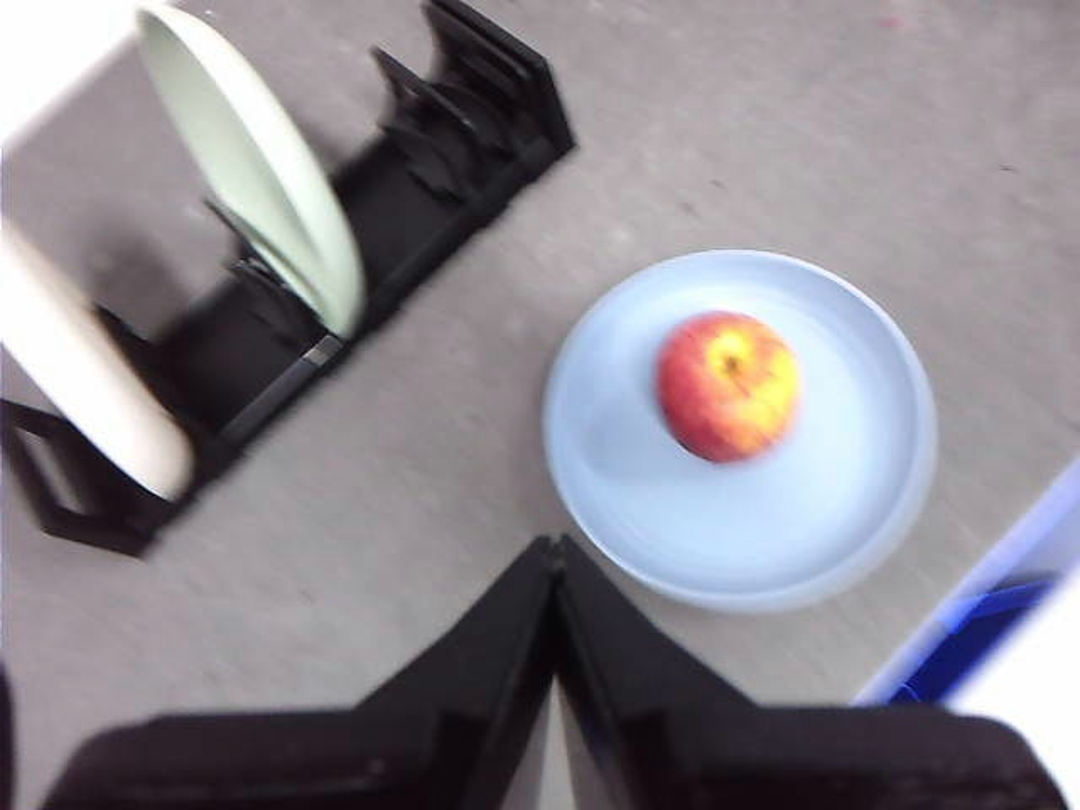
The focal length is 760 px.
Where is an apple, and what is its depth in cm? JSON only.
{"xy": [726, 370], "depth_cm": 40.6}
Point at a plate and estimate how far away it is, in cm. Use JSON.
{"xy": [778, 530], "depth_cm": 40.5}
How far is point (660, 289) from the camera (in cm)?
46.2
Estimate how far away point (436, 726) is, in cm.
5.6
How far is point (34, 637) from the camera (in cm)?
49.5
